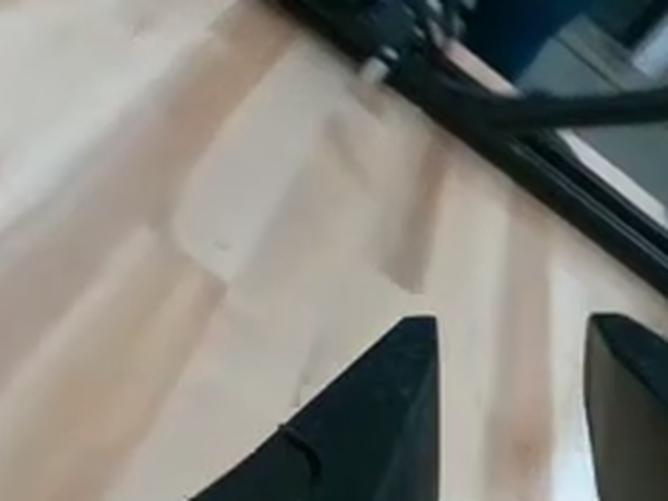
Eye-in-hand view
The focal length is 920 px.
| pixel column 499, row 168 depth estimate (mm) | 664 |
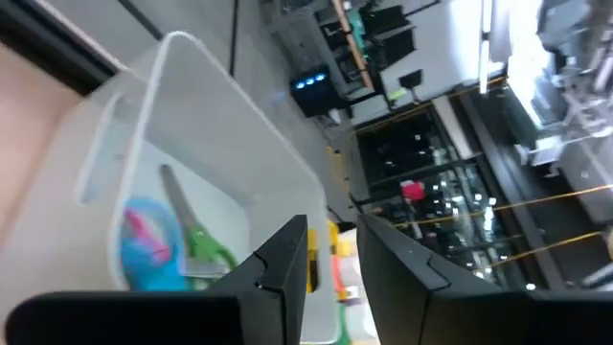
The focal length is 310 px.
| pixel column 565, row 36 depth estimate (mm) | 2996 |
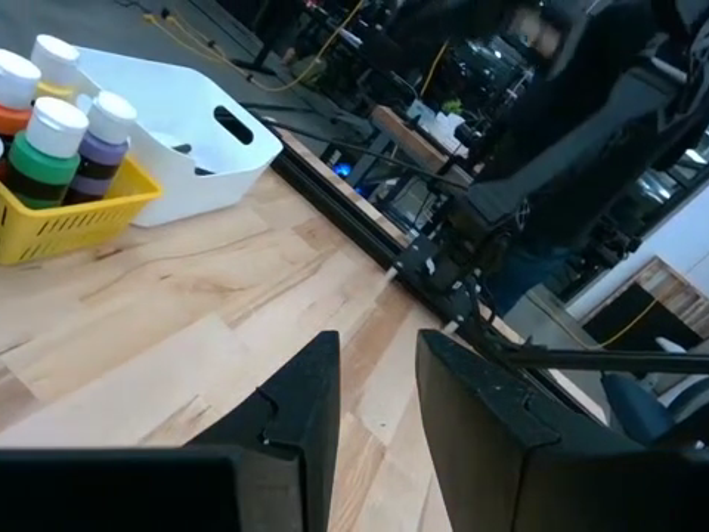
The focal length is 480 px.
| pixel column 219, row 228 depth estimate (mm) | 476 |
